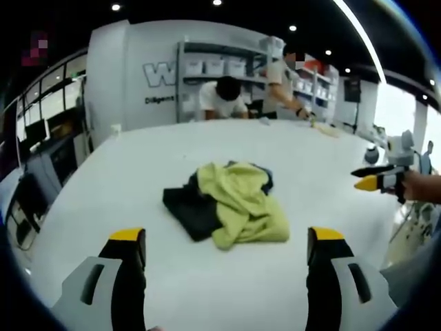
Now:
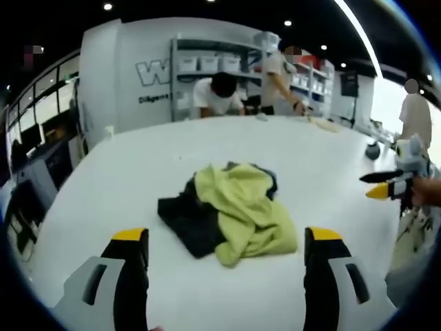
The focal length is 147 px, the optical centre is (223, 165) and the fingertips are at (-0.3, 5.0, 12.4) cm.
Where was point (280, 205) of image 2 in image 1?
[274, 199]
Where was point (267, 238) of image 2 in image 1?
[260, 226]
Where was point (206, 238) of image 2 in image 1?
[205, 223]
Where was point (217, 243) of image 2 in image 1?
[214, 228]
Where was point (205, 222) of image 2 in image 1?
[205, 210]
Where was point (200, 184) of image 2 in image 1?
[202, 178]
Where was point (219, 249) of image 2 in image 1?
[215, 234]
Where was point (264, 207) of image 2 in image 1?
[258, 199]
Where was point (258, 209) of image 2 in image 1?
[252, 201]
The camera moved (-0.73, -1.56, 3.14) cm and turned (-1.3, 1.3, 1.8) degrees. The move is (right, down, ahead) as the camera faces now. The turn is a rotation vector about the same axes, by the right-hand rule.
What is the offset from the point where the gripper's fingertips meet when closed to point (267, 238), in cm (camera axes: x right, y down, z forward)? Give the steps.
Match in image 1: (260, 226)
Lens distortion: too large to triangulate
Depth ≈ 19.1 cm
Right of the camera ≈ 6.5 cm
Down from the camera ≈ 10.7 cm
Offset = (right, down, depth) - fingertips = (6.5, 10.7, 19.1) - (-0.3, 5.0, 12.4) = (6.8, 5.7, 6.7) cm
Between the fingers? no
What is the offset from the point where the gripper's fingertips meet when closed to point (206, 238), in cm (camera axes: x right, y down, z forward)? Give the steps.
Match in image 1: (205, 223)
Lens distortion: too large to triangulate
Depth ≈ 19.6 cm
Right of the camera ≈ -2.6 cm
Down from the camera ≈ 10.7 cm
Offset = (right, down, depth) - fingertips = (-2.6, 10.7, 19.6) - (-0.3, 5.0, 12.4) = (-2.3, 5.7, 7.2) cm
Between the fingers? no
